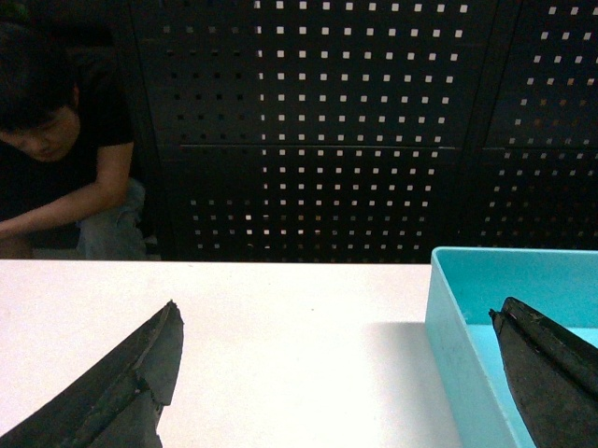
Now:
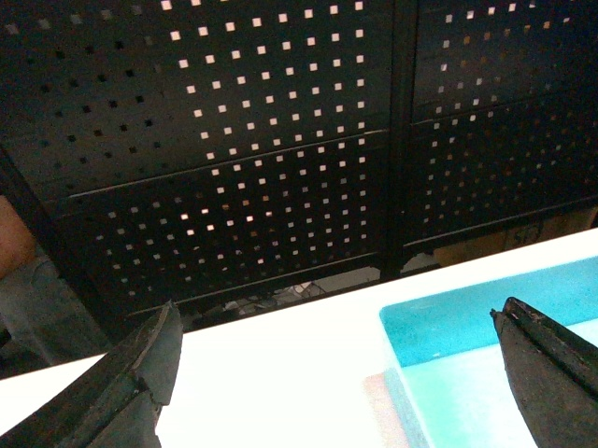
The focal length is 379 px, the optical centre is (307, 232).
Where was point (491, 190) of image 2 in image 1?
[550, 233]
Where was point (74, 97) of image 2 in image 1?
[210, 64]
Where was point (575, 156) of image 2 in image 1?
out of view
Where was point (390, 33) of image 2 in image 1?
[480, 62]
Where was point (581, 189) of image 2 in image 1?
out of view
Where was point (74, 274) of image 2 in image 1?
[160, 215]
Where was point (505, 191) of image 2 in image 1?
[564, 237]
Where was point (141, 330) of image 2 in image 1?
on the gripper
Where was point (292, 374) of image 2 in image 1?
[341, 310]
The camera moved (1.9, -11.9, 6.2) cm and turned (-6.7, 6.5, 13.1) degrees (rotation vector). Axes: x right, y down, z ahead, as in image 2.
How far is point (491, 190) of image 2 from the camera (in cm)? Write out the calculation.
Same point in image 1: (550, 233)
Lens distortion: small
With the camera's turn undone = (550, 233) rotated by (6.7, -6.5, -13.1) degrees = (486, 142)
Parallax in y = 142 - 190 = -48 px
Pixels from centre = 142 - 232 = -90 px
Depth = (focal length * move down - pixels from centre * move ahead) / parallax = (379 * (-11.9) - (-90) * 6.2) / (-48) = (-4510.1 - (-558)) / (-48) = -3952.1 / (-48) = 82.3 cm
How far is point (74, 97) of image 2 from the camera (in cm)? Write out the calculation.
Same point in image 1: (210, 64)
Lens distortion: small
With the camera's turn undone = (210, 64) rotated by (6.7, -6.5, -13.1) degrees = (110, 34)
Parallax in y = 34 - 97 = -63 px
Pixels from centre = 34 - 232 = -198 px
Depth = (focal length * move down - pixels from centre * move ahead) / parallax = (379 * (-11.9) - (-198) * 6.2) / (-63) = (-4510.1 - (-1227.6)) / (-63) = -3282.5 / (-63) = 52.1 cm
